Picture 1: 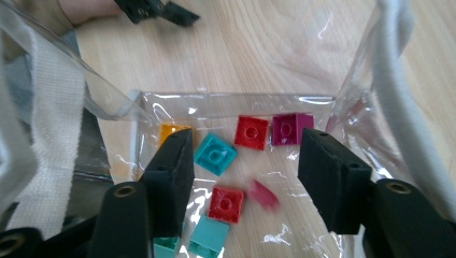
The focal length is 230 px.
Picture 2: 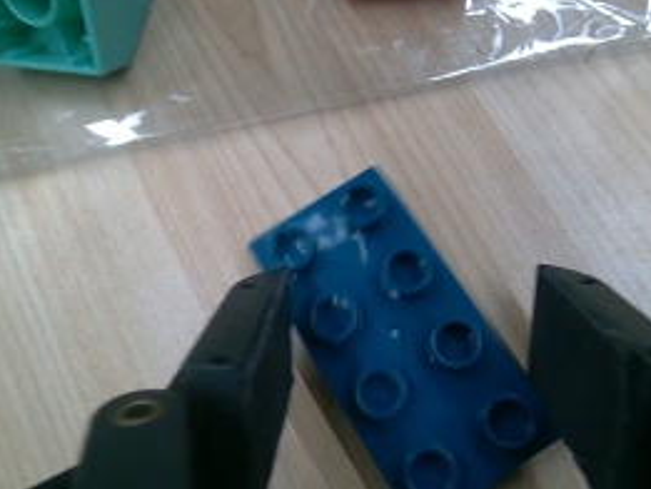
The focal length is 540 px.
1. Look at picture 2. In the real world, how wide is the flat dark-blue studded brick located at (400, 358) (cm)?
3.3 centimeters
